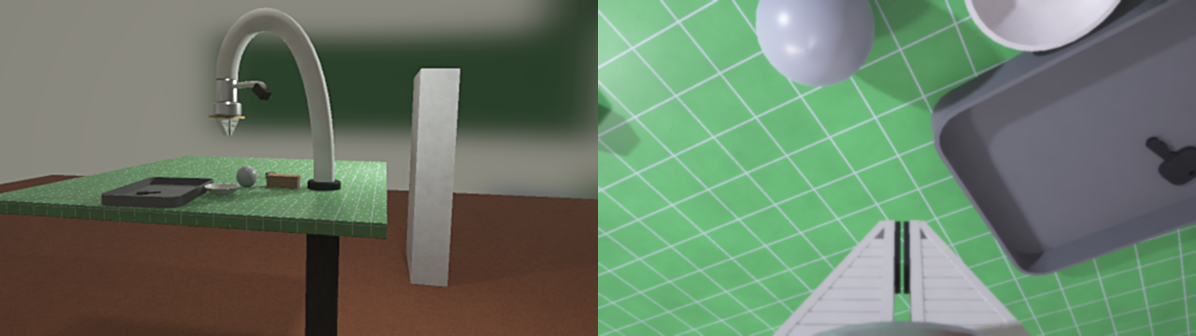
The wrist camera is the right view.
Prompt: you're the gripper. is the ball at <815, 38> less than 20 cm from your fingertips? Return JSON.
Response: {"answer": true}

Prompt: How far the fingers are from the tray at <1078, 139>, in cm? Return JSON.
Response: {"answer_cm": 18.9}

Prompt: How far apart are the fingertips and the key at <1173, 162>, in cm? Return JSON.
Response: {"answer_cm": 24.2}

